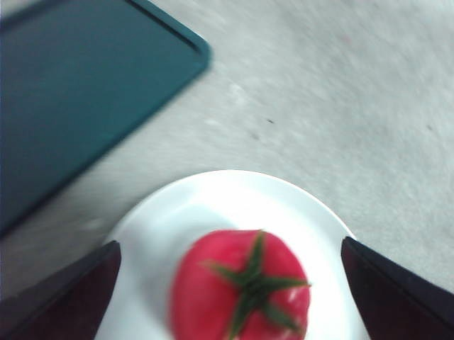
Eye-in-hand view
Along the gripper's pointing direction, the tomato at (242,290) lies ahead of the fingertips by two centimetres.
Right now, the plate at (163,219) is twelve centimetres from the gripper tips.
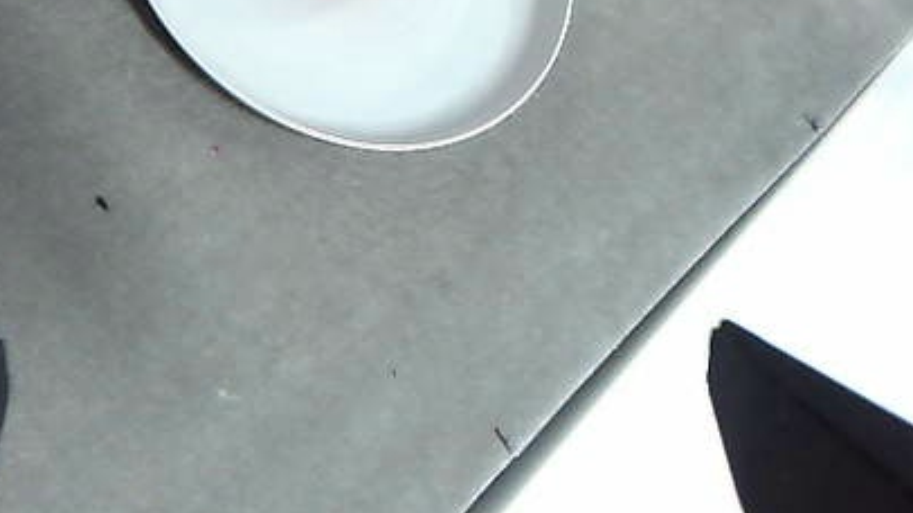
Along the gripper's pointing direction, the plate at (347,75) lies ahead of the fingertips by twenty-five centimetres.
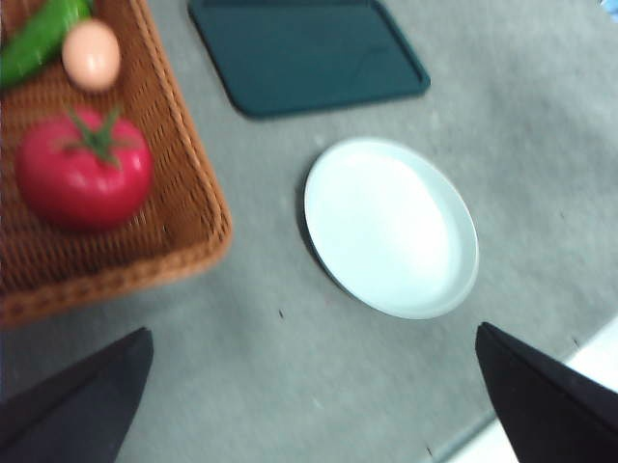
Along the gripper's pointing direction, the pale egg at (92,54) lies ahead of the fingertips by twenty-seven centimetres.
